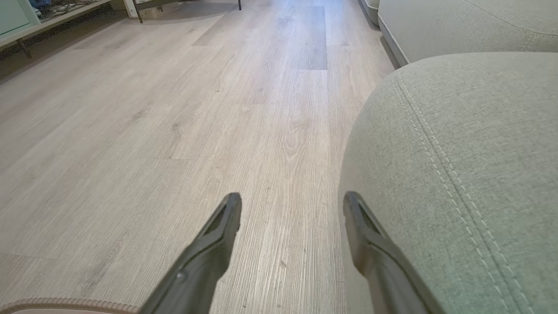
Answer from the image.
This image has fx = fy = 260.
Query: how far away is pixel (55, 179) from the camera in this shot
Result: approximately 0.711 m
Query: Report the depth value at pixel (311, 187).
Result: approximately 0.630 m
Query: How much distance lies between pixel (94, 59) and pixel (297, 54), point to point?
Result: approximately 1.070 m
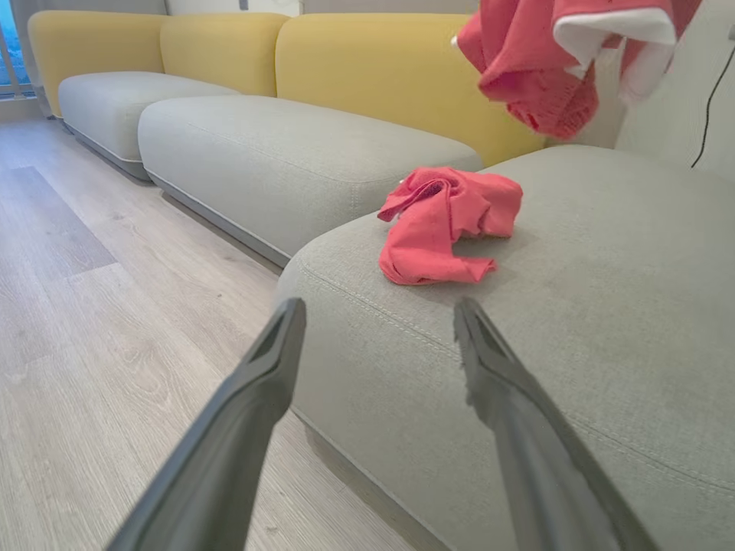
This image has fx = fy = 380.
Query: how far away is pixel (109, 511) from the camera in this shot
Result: approximately 0.536 m
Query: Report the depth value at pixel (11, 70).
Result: approximately 2.610 m
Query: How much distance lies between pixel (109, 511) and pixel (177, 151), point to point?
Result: approximately 1.023 m
